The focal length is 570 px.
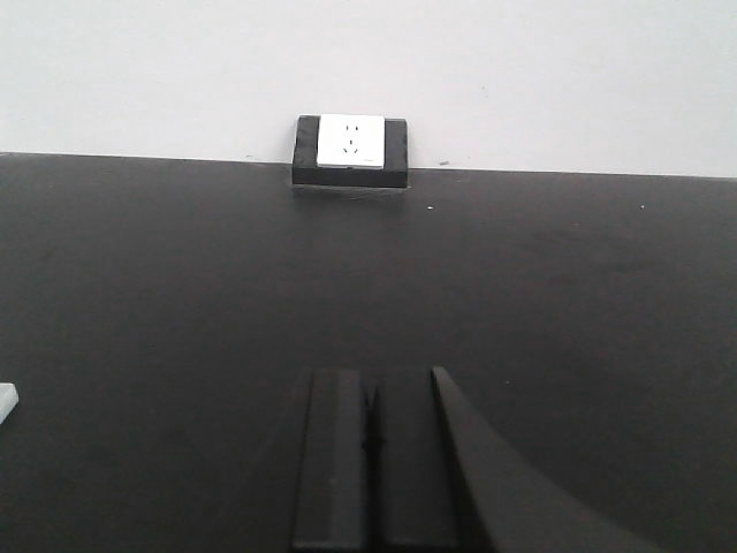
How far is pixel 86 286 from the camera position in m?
0.48

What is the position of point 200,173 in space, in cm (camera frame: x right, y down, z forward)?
(-22.3, -10.8, 74.8)

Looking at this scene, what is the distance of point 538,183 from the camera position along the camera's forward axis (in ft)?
2.49

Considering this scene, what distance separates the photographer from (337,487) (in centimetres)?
8.0

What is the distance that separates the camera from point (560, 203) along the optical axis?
698 millimetres

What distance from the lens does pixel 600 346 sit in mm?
431

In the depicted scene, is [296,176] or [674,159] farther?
[674,159]

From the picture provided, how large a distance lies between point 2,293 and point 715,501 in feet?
1.71

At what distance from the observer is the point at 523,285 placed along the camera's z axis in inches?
20.22

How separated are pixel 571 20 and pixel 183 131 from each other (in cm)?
52.6

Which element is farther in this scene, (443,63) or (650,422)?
(443,63)

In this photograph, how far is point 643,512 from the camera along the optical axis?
0.976 feet

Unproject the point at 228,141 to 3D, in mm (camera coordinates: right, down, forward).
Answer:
(-198, -159, 793)

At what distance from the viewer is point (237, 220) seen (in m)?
0.62

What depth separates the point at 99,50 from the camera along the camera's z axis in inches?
29.12

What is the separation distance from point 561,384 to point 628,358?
65mm

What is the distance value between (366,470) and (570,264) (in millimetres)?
508

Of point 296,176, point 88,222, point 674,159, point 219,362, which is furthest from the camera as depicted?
point 674,159

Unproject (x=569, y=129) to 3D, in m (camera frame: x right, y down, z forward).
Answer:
(0.269, -0.172, 0.784)

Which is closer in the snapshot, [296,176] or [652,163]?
[296,176]

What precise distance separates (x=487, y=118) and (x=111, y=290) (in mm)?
525

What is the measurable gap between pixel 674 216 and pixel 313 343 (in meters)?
0.48

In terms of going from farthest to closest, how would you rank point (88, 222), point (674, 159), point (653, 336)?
point (674, 159) → point (88, 222) → point (653, 336)
